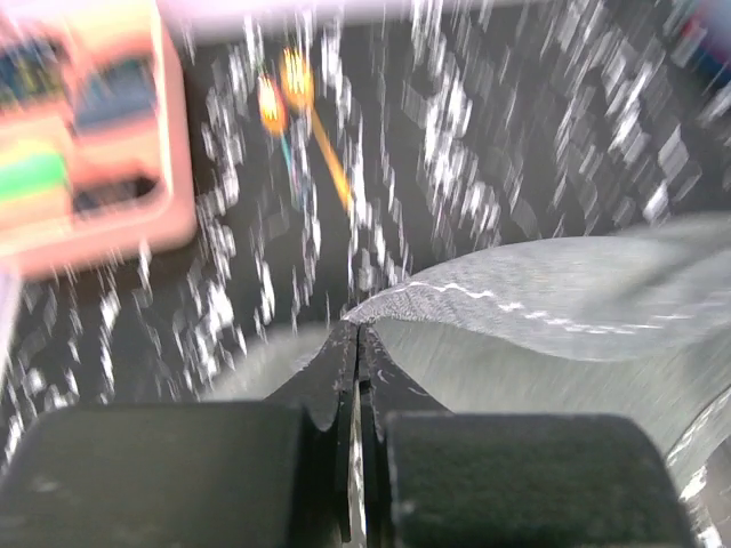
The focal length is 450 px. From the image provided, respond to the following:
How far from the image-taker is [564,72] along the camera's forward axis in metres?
0.544

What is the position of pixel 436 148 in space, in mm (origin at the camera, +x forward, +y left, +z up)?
(521, -82, 151)

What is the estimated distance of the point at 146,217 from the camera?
44.0cm

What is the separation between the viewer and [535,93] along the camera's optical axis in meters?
0.537

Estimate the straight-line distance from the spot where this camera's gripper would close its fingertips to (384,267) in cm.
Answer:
32.8

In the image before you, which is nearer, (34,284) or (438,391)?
(438,391)

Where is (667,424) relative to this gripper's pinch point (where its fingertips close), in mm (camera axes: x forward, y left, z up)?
(232, -262, -107)

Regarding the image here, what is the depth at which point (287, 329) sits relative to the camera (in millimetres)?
460

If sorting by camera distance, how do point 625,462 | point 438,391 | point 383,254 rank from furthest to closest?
point 383,254 → point 438,391 → point 625,462

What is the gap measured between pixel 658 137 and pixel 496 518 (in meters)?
0.598

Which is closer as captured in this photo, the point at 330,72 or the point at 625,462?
the point at 625,462

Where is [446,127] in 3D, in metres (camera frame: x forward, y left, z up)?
(0.530, -0.094, 0.180)

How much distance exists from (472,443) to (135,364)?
0.502 meters

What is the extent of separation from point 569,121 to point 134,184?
1.592 ft

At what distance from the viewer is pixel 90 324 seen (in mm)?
481

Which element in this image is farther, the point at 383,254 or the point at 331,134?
the point at 331,134

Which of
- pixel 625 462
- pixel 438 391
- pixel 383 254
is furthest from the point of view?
pixel 383 254

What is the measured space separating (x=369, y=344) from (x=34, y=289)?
0.537 m

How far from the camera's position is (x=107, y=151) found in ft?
1.660

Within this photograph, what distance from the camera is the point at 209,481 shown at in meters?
0.031

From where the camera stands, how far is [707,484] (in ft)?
1.227

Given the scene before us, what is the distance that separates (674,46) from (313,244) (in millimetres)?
508

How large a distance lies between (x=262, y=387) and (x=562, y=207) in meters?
0.369

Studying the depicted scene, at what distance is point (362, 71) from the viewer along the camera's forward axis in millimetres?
571

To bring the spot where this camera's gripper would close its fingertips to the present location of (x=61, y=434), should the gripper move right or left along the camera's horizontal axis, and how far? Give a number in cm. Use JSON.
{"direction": "left", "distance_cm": 2.1}

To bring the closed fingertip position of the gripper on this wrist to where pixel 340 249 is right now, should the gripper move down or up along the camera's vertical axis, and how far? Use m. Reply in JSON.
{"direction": "up", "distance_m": 0.051}

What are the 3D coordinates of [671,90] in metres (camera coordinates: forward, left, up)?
(0.522, -0.360, 0.222)
